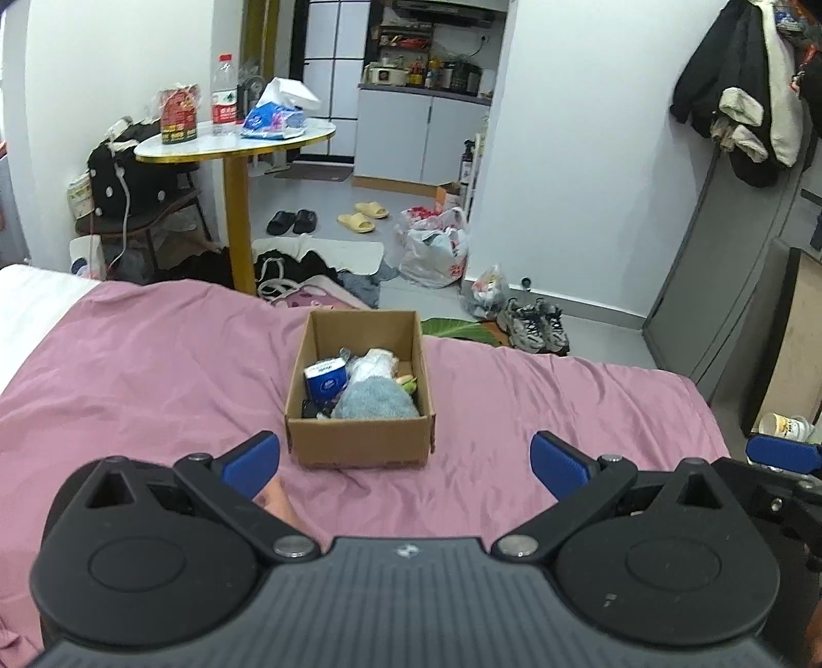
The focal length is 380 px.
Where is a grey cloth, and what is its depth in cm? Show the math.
Pixel: (375, 397)
Endpoints: (340, 398), (410, 397)
Span in the image = sqrt((410 - 340)**2 + (398 - 397)**2) = 70 px
Actual span ~ 8.0 cm
Distance = focal length * actual span / span in the image = 380 * 8.0 / 70 = 43.4 cm
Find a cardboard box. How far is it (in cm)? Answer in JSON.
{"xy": [323, 444], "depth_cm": 39.2}
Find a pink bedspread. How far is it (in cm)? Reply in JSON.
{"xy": [167, 372], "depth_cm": 50.5}
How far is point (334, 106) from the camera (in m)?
2.582
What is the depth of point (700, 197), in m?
1.133
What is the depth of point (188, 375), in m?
0.508
